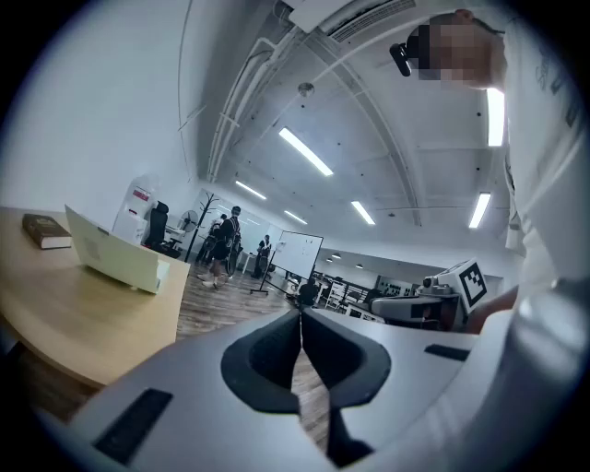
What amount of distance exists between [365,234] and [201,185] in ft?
21.123

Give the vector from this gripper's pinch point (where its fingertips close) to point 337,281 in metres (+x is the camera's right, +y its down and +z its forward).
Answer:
(1.409, 1.424, 4.407)

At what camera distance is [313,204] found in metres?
5.690

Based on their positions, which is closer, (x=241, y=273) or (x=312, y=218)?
(x=241, y=273)

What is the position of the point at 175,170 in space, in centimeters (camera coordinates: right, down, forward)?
(-225.6, -128.2, 195.6)

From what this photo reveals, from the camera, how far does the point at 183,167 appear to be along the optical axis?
230.3 centimetres

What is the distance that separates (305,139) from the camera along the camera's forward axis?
2812mm

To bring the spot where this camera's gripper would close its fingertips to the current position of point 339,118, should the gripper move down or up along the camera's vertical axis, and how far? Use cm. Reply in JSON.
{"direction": "up", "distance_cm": 227.4}

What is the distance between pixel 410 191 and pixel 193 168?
551.0cm

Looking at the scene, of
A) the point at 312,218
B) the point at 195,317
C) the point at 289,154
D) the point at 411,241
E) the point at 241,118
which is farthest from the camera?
the point at 312,218

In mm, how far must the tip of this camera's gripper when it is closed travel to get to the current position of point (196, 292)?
2600

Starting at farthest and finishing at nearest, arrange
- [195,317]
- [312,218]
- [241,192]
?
1. [312,218]
2. [241,192]
3. [195,317]

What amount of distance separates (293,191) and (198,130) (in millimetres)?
3834

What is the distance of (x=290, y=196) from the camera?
5655 millimetres

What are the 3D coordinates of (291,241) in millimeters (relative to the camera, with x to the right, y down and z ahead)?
(-107, 64, 3280)

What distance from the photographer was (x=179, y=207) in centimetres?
339.1

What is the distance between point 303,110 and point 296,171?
6.431ft

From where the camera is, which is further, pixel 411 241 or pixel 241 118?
pixel 411 241

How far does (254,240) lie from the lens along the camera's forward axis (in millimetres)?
5098

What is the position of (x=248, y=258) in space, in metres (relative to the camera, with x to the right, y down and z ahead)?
(-1.720, 0.727, 4.816)

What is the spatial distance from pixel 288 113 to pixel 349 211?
3926 millimetres

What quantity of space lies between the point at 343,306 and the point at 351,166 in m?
4.082

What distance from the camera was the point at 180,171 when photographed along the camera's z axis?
2.204m

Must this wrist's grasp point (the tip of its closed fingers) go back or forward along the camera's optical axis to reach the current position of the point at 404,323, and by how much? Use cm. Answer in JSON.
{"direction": "forward", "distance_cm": 4.8}

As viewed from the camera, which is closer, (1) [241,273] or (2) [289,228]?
(1) [241,273]

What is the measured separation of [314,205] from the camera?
5751 millimetres

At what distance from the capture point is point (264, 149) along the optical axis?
11.592 ft
